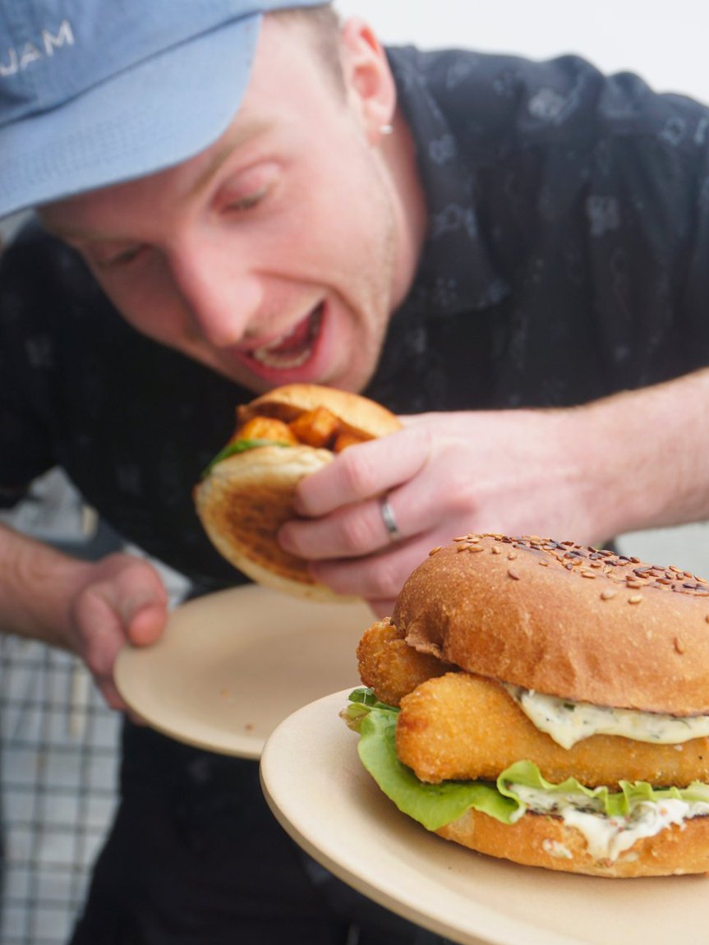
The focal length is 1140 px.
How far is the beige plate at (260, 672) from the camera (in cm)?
59.2
